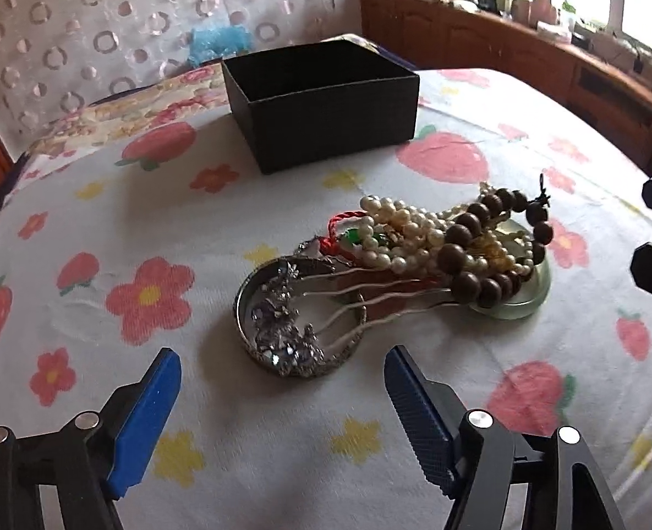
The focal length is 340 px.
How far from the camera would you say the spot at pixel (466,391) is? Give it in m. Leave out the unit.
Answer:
0.132
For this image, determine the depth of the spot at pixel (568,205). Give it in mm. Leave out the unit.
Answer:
209
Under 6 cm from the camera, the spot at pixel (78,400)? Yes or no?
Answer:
no
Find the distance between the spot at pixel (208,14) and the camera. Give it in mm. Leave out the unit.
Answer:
1478
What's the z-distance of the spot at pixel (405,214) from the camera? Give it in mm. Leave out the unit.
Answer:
165
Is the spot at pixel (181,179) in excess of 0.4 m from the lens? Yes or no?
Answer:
no
